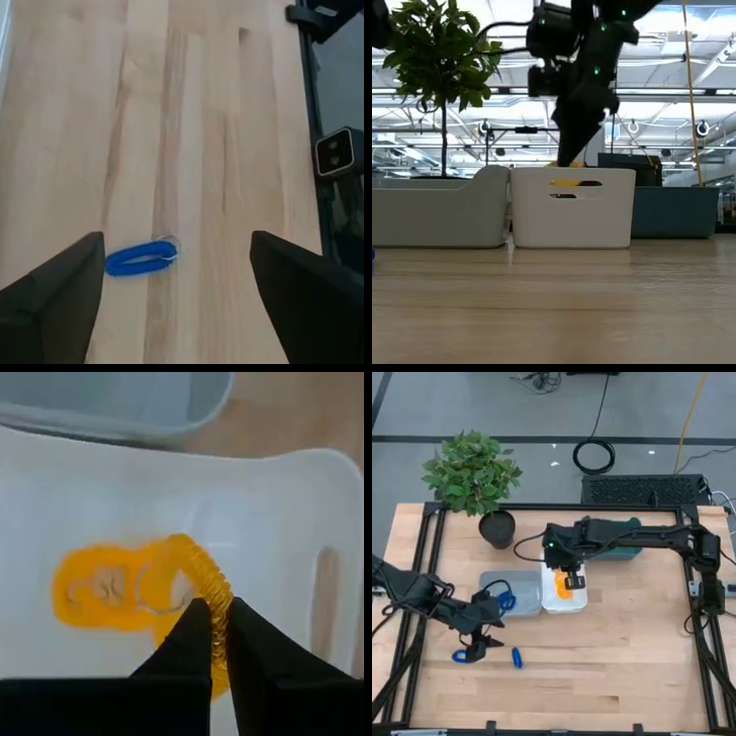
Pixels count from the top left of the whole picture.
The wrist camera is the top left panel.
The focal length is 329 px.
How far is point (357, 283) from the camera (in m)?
0.067
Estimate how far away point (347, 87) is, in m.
1.726
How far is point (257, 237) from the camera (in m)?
0.102
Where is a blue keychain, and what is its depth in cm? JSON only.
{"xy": [142, 256], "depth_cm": 28.1}
